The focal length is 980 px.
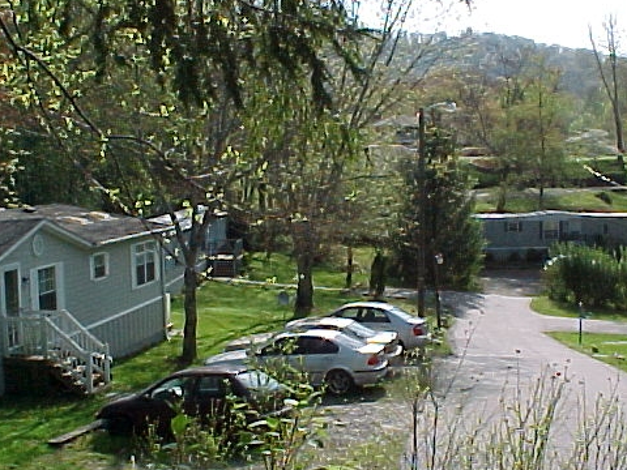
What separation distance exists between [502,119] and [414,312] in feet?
124

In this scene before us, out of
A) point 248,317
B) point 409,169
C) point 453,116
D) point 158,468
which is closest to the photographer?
point 158,468

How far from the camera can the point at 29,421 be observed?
56.4 feet

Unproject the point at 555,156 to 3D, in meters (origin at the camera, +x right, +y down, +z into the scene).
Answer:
(16.26, -5.30, 66.63)

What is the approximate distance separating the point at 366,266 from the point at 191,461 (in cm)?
4398

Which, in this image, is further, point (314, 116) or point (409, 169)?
point (409, 169)

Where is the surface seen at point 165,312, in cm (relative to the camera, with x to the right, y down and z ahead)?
(-416, 218, 2741)

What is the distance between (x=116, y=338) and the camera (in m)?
24.2

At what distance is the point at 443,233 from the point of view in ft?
140

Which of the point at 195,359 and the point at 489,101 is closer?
the point at 195,359

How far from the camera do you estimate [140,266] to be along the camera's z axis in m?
26.1

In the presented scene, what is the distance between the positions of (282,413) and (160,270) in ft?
72.0

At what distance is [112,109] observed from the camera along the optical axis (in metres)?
19.8

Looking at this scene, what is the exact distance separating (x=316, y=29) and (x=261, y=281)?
1427 inches

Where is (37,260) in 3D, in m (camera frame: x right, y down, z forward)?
(-5.86, 0.54, 20.70)

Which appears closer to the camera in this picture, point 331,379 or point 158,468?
point 158,468

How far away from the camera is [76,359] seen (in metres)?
19.8

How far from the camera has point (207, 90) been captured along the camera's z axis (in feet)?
21.6

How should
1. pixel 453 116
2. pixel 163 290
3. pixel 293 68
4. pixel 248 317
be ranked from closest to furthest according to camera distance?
1. pixel 293 68
2. pixel 163 290
3. pixel 248 317
4. pixel 453 116

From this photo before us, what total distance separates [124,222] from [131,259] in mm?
1199

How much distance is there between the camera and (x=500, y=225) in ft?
176

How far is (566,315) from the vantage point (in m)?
37.8

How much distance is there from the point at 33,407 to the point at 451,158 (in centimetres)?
2583
